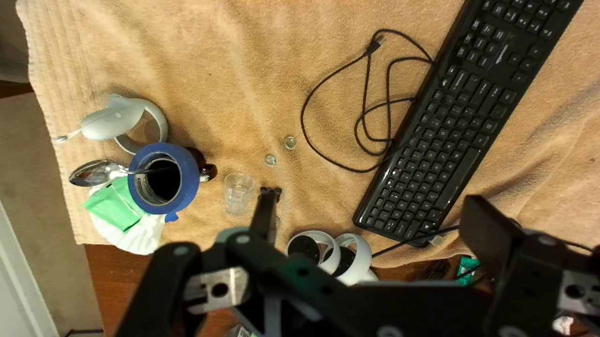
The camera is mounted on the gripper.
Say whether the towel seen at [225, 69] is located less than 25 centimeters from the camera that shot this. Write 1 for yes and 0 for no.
0
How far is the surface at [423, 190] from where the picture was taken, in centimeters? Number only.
55.9
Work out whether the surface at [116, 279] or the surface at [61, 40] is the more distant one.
surface at [116, 279]
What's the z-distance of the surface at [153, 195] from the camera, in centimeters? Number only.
52.4
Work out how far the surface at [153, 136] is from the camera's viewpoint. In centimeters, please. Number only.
58.8
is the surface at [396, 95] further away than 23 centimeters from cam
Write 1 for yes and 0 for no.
1
